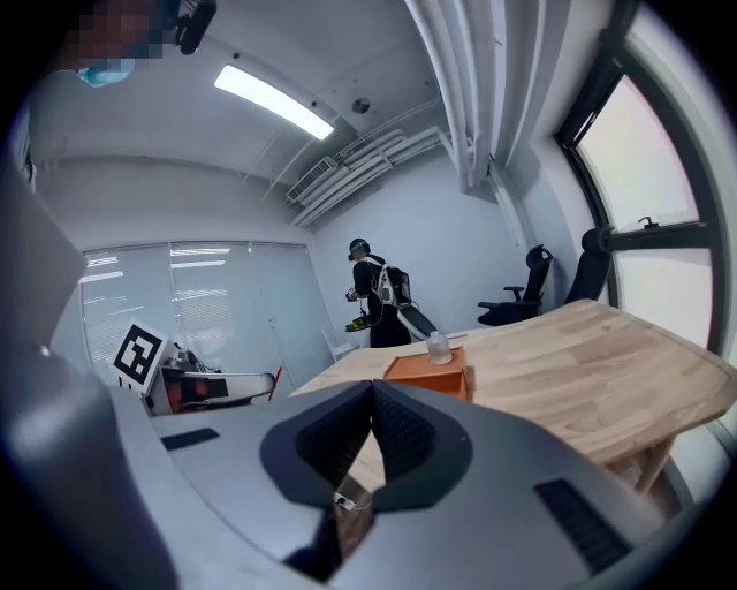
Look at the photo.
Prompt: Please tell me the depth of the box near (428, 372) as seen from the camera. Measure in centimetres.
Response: 45.8 cm

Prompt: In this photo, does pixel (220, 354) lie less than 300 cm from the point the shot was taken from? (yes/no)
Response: yes

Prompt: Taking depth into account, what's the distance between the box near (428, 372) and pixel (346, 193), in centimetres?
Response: 268.6 cm

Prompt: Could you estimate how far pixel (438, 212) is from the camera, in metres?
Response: 2.105 m

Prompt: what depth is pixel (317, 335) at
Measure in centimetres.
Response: 273.7 cm

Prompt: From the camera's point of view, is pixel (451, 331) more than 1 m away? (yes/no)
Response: yes

